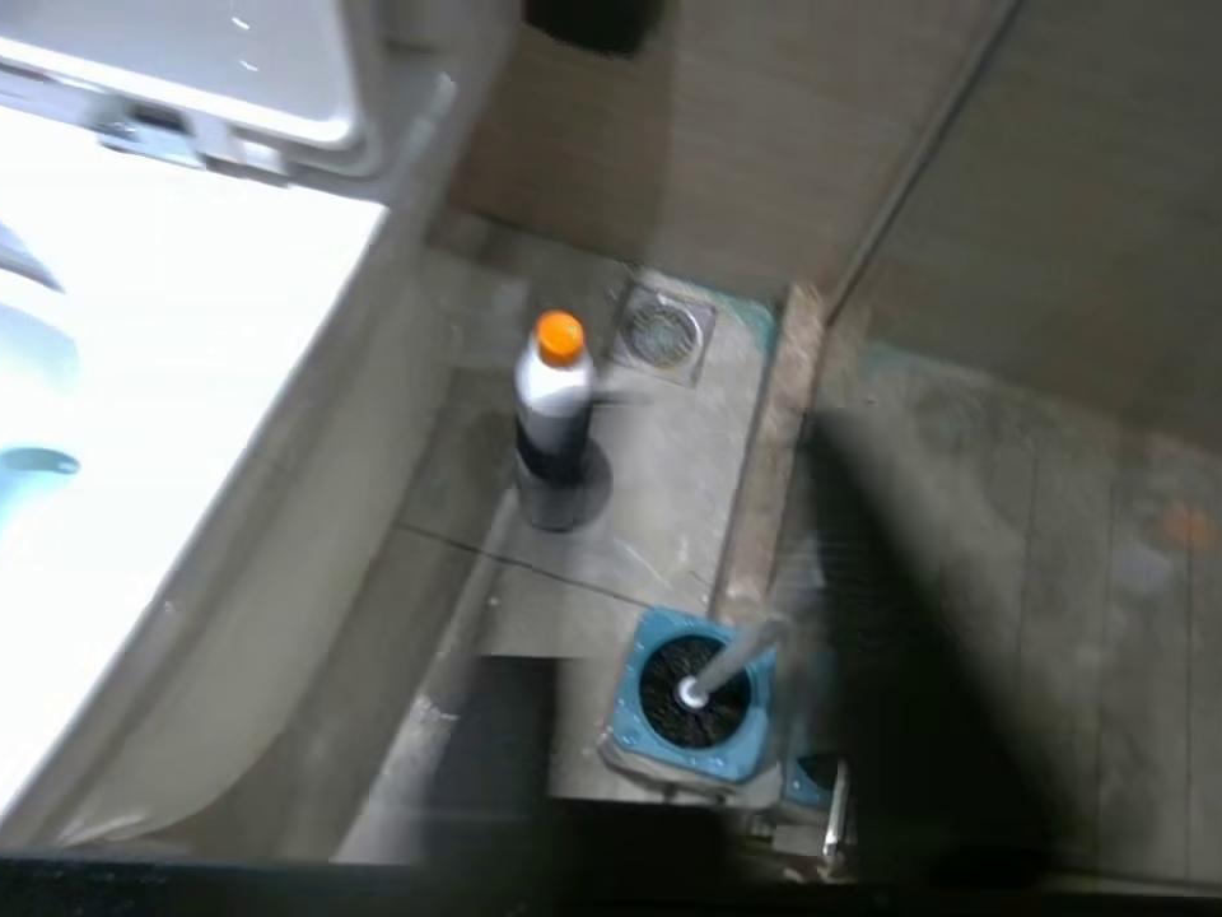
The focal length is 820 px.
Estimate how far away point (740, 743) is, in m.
0.534
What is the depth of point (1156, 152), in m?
0.566
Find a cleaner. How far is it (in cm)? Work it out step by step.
Location: (554, 364)
Edge pixels: (517, 420), (589, 420)
Size in pixels = 589 - 517 = 72 px
Physical size ~ 5.1 cm
Depth = focal length * physical size / size in pixels = 820 * 5.1 / 72 = 58.1 cm
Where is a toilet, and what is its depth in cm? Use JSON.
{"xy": [124, 329], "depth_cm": 35.7}
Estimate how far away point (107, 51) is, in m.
0.347
